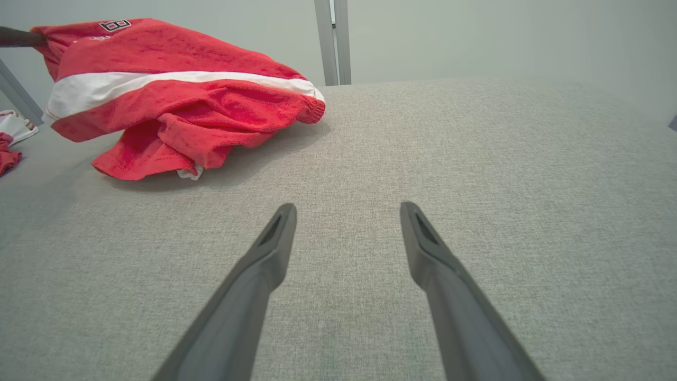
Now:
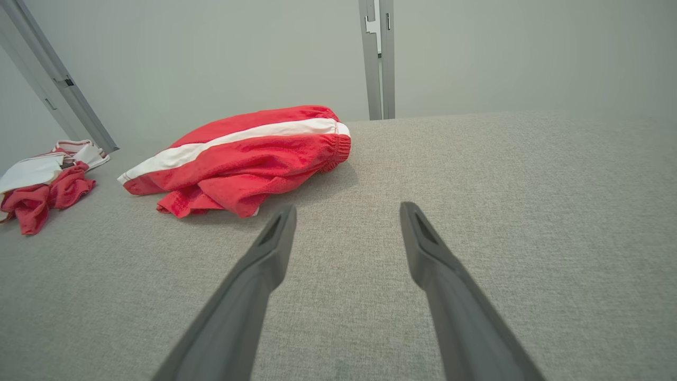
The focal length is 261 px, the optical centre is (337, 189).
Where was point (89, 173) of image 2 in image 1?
[14, 146]
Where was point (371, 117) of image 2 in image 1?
[327, 83]
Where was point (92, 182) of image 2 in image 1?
[18, 154]
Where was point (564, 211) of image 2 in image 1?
[486, 163]
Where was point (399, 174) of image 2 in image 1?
[342, 135]
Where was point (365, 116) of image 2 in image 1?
[322, 82]
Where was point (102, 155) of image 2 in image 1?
[30, 127]
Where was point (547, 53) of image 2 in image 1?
[494, 23]
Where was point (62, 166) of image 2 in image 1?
out of view
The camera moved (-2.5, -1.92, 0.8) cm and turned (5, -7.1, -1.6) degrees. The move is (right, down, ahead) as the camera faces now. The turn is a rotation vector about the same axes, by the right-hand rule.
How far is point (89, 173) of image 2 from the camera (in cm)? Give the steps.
Match in image 1: (14, 146)
Lens distortion: too large to triangulate
Depth ≈ 46.2 cm
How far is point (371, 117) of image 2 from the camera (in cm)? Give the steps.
Match in image 1: (327, 83)
Lens distortion: small
Corrected for the turn = (327, 83) rotated by (-5, 7.1, 1.6) degrees = (362, 109)
Disparity in x = 362 - 371 = -9 px, too small to triangulate
Depth ≈ 76.6 cm
